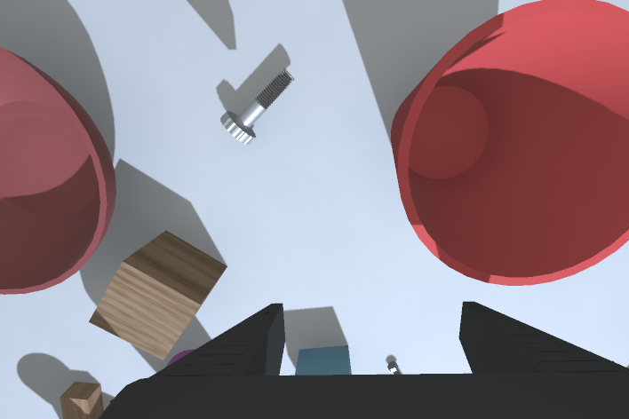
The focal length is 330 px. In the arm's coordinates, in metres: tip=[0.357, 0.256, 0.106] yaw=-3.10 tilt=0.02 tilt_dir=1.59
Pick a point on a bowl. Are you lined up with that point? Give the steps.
Bowl: pixel (28, 176)
Where the gripper would land: (358, 224)
Offset right in the picture ≈ -0.188 m
Offset up in the picture ≈ 0.034 m
Picture right, in the arm's axes = (cos(yaw), sin(yaw)) = (cos(-3.10), sin(-3.10)) = (-0.999, -0.042)
Picture up, in the arm's axes = (-sin(yaw), cos(yaw)) = (0.042, -0.999)
Move = offset right × picture right + offset up × picture up = -0.188 × (-0.999, -0.042) + 0.034 × (0.042, -0.999) = (0.189, -0.026) m
New position = tip + move = (0.357, 0.256) + (0.189, -0.026) = (0.546, 0.230) m
Length of the move = √(0.189² + (-0.026)²) = 0.191 m
Lined up (within 0.02 m)? 0.191 ≥ 0.02, so no
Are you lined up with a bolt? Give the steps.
Bolt: pixel (255, 109)
Where the gripper would land: (358, 224)
Offset right in the picture ≈ -0.053 m
Offset up in the picture ≈ 0.068 m
Picture right, in the arm's axes = (cos(yaw), sin(yaw)) = (cos(-3.10), sin(-3.10)) = (-0.999, -0.042)
Picture up, in the arm's axes = (-sin(yaw), cos(yaw)) = (0.042, -0.999)
Move = offset right × picture right + offset up × picture up = -0.053 × (-0.999, -0.042) + 0.068 × (0.042, -0.999) = (0.056, -0.066) m
New position = tip + move = (0.357, 0.256) + (0.056, -0.066) = (0.413, 0.190) m
Length of the move = √(0.056² + (-0.066)²) = 0.087 m
Lined up (within 0.02 m)? 0.087 ≥ 0.02, so no
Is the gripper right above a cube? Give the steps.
Cube: pixel (157, 294)
Where the gripper would land: (358, 224)
Offset right in the picture ≈ -0.104 m
Offset up in the picture ≈ -0.021 m
Picture right, in the arm's axes = (cos(yaw), sin(yaw)) = (cos(-3.10), sin(-3.10)) = (-0.999, -0.042)
Picture up, in the arm's axes = (-sin(yaw), cos(yaw)) = (0.042, -0.999)
Move = offset right × picture right + offset up × picture up = -0.104 × (-0.999, -0.042) + (-0.021) × (0.042, -0.999) = (0.103, 0.025) m
New position = tip + move = (0.357, 0.256) + (0.103, 0.025) = (0.460, 0.281) m
Length of the move = √(0.103² + 0.025²) = 0.106 m
Lined up (within 0.02 m)? 0.106 ≥ 0.02, so no
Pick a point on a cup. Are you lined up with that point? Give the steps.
Cup: pixel (541, 141)
Where the gripper would land: (358, 224)
Offset right in the picture ≈ 0.076 m
Offset up in the picture ≈ 0.054 m
Picture right, in the arm's axes = (cos(yaw), sin(yaw)) = (cos(-3.10), sin(-3.10)) = (-0.999, -0.042)
Picture up, in the arm's axes = (-sin(yaw), cos(yaw)) = (0.042, -0.999)
Move = offset right × picture right + offset up × picture up = 0.076 × (-0.999, -0.042) + 0.054 × (0.042, -0.999) = (-0.074, -0.057) m
New position = tip + move = (0.357, 0.256) + (-0.074, -0.057) = (0.283, 0.199) m
Length of the move = √((-0.074)² + (-0.057)²) = 0.093 m
Lined up (within 0.02 m)? 0.093 ≥ 0.02, so no
